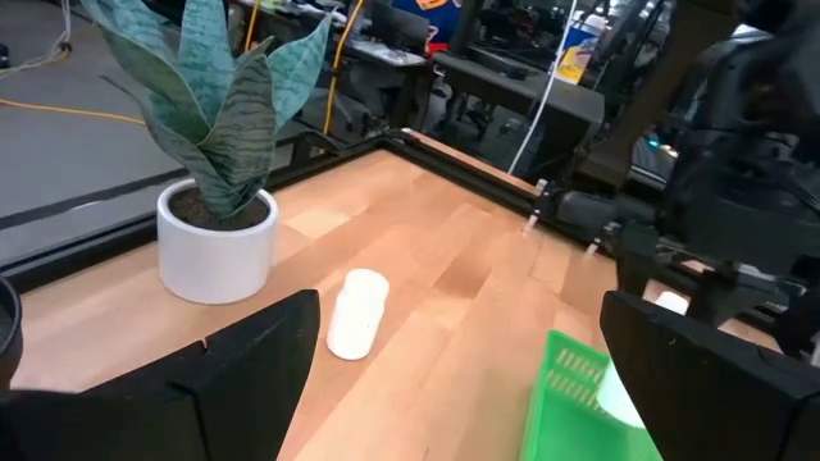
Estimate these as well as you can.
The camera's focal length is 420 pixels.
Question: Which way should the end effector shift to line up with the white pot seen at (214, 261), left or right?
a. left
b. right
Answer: a

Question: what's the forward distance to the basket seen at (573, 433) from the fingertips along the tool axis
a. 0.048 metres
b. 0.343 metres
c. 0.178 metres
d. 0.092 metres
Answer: c

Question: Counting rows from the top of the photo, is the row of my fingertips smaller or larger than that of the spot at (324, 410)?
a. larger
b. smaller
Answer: b

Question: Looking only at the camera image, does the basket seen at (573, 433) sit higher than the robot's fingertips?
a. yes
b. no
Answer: b

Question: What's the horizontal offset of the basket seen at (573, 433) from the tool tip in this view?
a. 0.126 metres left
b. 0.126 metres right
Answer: b

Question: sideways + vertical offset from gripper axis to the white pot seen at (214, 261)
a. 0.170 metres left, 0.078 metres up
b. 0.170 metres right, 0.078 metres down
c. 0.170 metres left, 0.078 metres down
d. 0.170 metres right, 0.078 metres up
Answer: c

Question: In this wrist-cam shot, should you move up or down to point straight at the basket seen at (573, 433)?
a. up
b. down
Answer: b

